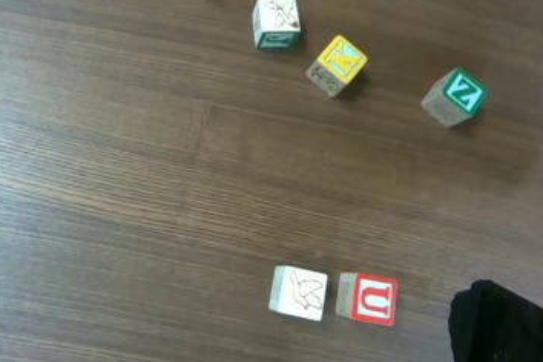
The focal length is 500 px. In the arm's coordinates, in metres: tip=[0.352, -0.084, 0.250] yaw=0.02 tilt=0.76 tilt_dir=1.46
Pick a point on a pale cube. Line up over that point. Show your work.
Pale cube: at (296, 299)
Going straight down, the gripper lands at: (172, 292)
Offset right in the image: about 0.080 m
Offset up in the image: about -0.003 m
Image right, in the arm's axes = (cos(yaw), sin(yaw)) = (cos(0.02), sin(0.02)) = (1.000, 0.020)
Image up, in the arm's axes = (-sin(yaw), cos(yaw)) = (-0.020, 1.000)
Move = offset right * image right + offset up * image up = 0.080 * (1.000, 0.020) + (-0.003) * (-0.020, 1.000) = (0.080, -0.001) m
New position = tip + move = (0.352, -0.084) + (0.080, -0.001) = (0.432, -0.085) m
Distance to move = sqrt(0.080^2 + (-0.001)^2) = 0.080 m
Lined up before the move (within 0.02 m)? 0.080 >= 0.02, so no
